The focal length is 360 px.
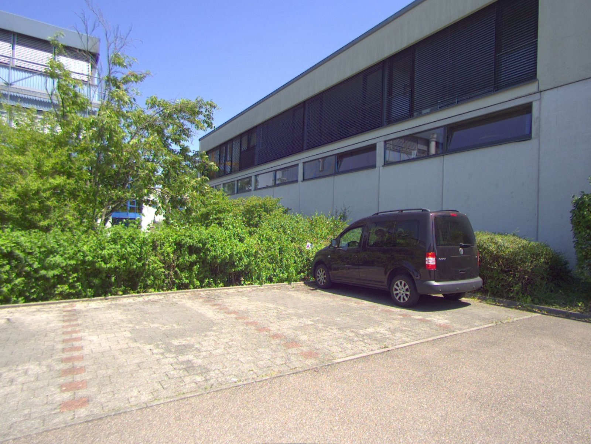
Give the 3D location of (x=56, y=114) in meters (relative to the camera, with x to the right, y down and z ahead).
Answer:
(-5.99, -2.57, 9.18)

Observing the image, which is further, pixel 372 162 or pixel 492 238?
pixel 372 162

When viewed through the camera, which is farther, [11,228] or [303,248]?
[303,248]

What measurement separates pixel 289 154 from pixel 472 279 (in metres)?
14.2

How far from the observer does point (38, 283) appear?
706 cm

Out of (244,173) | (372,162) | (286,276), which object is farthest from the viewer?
(244,173)

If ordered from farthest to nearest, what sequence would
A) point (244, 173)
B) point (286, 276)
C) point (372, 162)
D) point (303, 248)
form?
point (244, 173) → point (372, 162) → point (303, 248) → point (286, 276)

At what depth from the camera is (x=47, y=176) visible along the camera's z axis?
7.79 meters

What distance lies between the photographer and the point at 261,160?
23.6 meters

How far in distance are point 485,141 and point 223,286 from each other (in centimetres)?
851

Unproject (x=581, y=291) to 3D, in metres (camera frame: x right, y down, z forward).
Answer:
(5.66, 1.31, 7.15)

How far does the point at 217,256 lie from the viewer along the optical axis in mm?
8654

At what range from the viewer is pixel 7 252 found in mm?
6880

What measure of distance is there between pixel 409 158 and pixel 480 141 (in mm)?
2556

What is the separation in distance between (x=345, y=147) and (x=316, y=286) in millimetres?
8536

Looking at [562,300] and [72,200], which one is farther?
[72,200]

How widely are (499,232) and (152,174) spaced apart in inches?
371

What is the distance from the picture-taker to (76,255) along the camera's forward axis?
7.17 m

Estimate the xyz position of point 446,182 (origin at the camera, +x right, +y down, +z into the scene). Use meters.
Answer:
(4.87, -1.21, 11.71)

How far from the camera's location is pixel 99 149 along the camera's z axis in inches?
317

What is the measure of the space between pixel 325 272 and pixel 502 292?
3917 millimetres

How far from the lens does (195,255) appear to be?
28.2 feet

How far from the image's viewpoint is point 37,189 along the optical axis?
7475 mm
